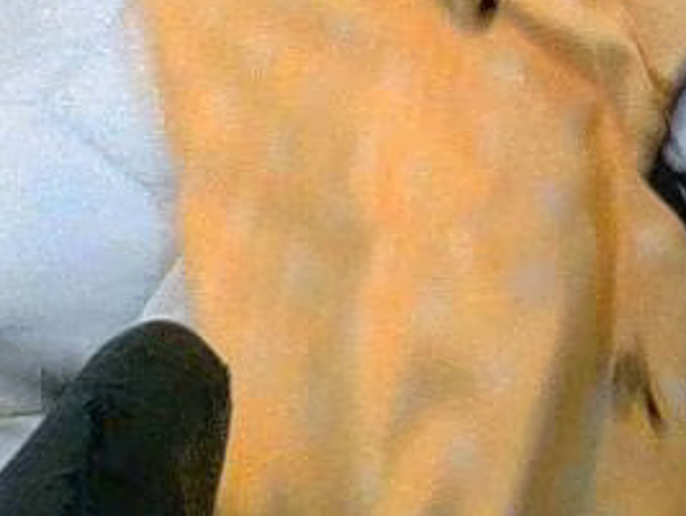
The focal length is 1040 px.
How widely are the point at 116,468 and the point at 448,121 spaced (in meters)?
0.248

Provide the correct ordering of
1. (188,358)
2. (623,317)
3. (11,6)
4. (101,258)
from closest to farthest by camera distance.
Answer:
(188,358), (623,317), (101,258), (11,6)

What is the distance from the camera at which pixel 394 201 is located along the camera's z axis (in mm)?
314

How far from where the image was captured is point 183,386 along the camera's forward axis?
3.64 inches

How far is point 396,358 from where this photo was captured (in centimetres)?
29.6

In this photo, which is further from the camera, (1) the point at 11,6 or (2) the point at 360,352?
(1) the point at 11,6

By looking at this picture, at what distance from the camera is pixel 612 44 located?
0.973 feet

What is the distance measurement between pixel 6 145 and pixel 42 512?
339mm

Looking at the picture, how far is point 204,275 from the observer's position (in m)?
0.331

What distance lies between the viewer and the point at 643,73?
0.293 metres

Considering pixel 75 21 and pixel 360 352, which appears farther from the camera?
pixel 75 21

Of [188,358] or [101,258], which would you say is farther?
[101,258]

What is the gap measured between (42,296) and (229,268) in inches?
3.13

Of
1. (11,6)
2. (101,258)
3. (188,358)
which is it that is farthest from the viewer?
(11,6)

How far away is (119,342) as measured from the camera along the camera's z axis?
98 millimetres

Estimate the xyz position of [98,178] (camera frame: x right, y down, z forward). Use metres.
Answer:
(-0.084, -0.027, 0.362)

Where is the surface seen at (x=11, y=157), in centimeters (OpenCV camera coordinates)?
(-12.0, -3.6, 38.3)

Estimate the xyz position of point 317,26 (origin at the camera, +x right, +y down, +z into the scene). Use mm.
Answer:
(-8, -74, 339)

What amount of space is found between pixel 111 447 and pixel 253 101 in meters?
0.268

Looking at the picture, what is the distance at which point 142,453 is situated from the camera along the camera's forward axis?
8.0cm

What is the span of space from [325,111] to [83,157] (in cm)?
9.5

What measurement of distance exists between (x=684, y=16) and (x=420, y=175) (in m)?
0.088

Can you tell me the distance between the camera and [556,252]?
0.290 m
